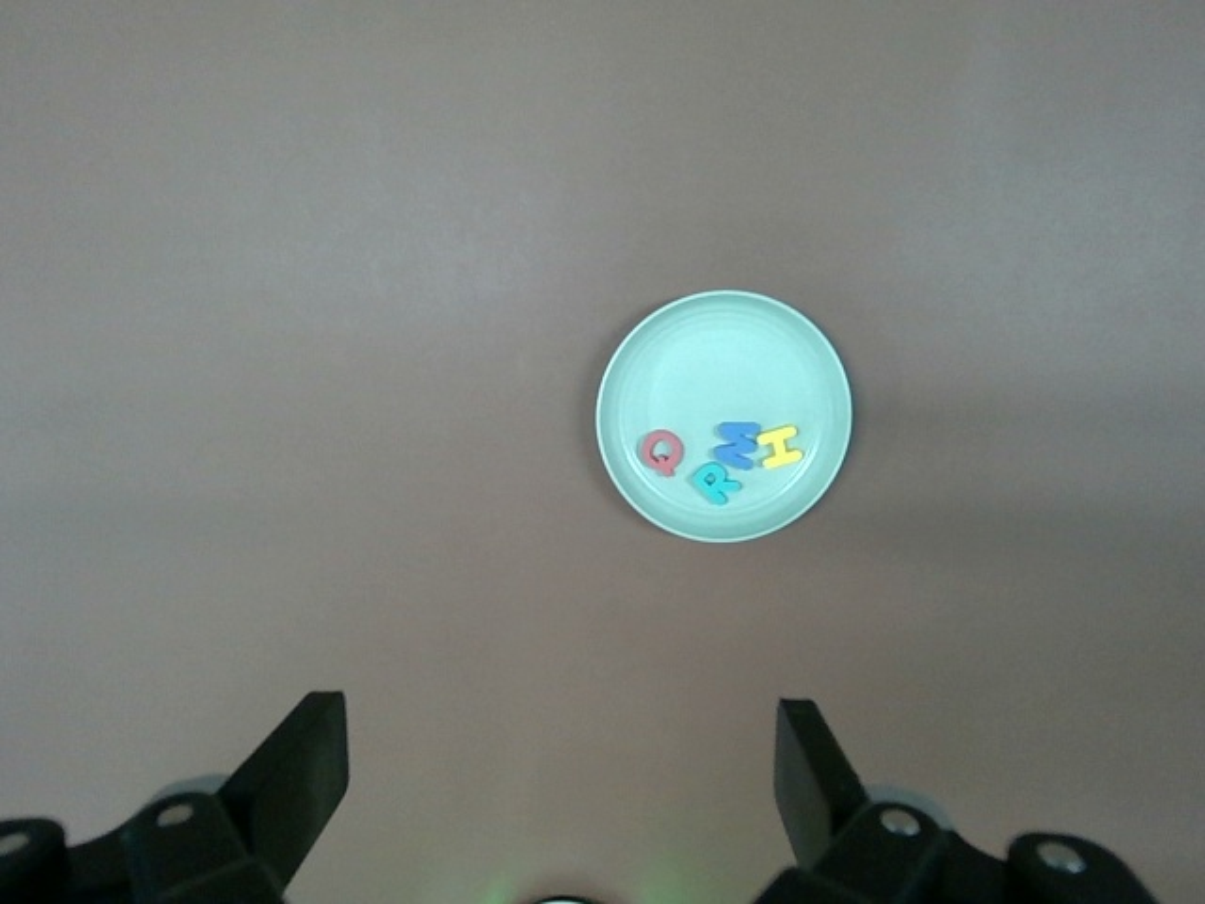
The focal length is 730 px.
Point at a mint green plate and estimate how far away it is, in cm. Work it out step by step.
Location: (712, 358)
Edges: (597, 416), (851, 416)
Size in the image = 851 - 597 = 254 px
Real size ≈ 19.9 cm
Distance = focal length * real size / size in the image = 730 * 19.9 / 254 = 57.2 cm
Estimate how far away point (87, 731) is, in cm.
69.7
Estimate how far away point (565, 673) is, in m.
0.652
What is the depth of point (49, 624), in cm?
67.7
